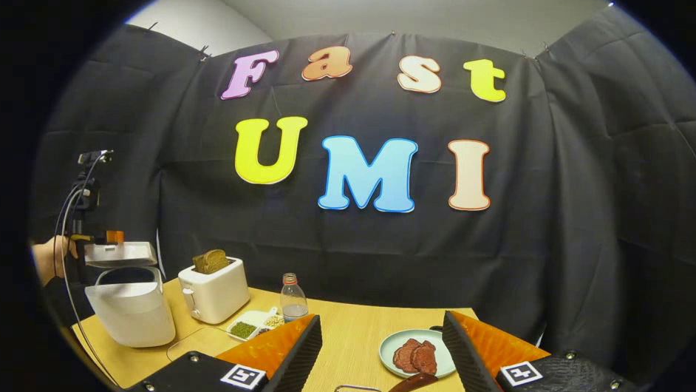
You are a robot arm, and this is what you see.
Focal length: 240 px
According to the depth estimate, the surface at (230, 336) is 17.8 in from the camera.
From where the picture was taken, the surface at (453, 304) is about 29.2 in away.
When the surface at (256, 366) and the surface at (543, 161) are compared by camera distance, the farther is the surface at (543, 161).
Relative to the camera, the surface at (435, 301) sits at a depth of 30.0 in.
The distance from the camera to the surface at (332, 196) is 34.6 in.
